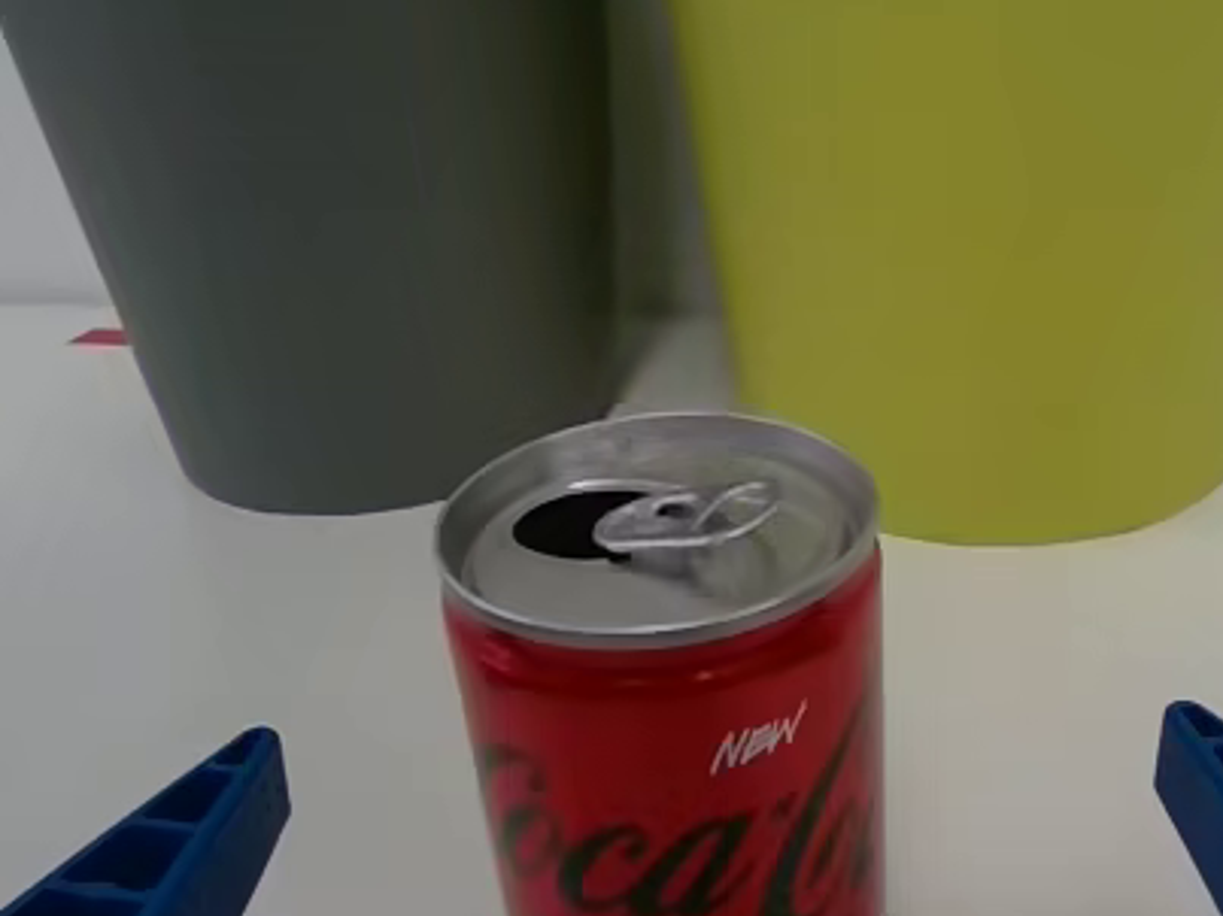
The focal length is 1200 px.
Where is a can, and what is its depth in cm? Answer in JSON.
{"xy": [672, 832], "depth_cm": 12.4}
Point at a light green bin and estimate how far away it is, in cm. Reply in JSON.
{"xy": [1033, 43], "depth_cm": 25.9}
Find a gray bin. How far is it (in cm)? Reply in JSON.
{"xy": [338, 43], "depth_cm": 30.5}
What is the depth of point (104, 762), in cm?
26.4
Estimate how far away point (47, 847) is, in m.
0.240
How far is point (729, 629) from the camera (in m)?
0.117
